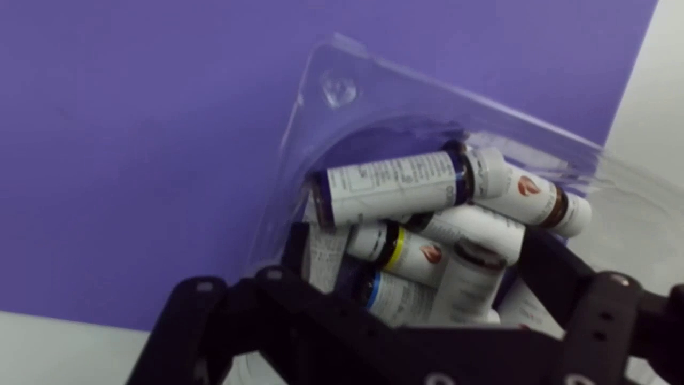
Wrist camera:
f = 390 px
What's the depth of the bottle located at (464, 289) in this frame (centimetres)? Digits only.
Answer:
18.0
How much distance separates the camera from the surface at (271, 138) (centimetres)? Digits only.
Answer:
19.0
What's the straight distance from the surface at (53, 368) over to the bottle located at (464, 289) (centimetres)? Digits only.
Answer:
22.7
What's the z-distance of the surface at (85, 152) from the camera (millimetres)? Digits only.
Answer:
186
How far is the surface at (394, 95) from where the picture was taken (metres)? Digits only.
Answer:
0.189
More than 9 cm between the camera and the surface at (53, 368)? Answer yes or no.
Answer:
Yes.
